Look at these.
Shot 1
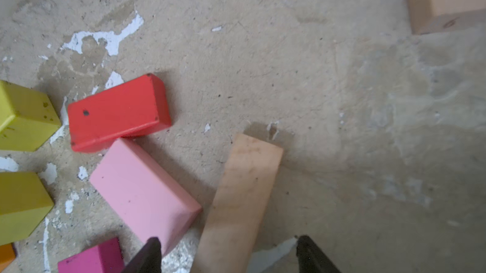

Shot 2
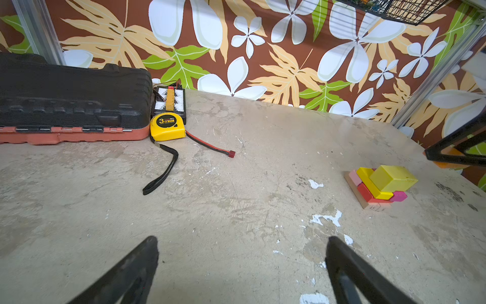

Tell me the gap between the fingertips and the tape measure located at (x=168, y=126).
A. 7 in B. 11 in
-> B.
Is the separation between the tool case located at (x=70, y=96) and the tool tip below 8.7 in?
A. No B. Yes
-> A.
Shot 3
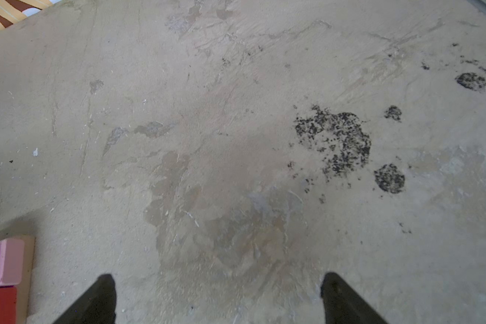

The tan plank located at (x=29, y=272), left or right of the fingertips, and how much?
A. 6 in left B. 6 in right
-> A.
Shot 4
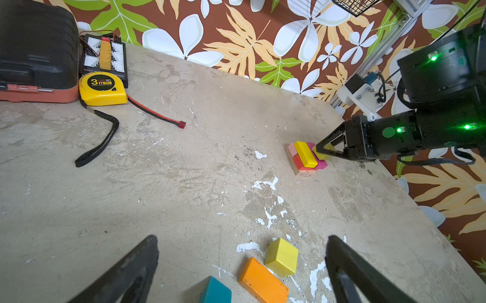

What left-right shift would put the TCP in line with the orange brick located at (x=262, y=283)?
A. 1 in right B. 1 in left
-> A.
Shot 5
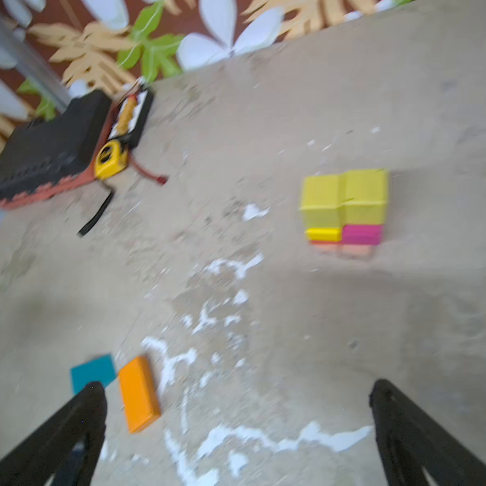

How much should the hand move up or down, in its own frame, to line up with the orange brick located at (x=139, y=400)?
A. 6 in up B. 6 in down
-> B.
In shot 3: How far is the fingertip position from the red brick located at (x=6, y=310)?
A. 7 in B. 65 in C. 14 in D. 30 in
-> A.
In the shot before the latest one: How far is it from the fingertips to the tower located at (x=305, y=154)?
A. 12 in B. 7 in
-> A.
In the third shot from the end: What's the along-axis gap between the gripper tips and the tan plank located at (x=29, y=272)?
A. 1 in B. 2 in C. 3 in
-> C.
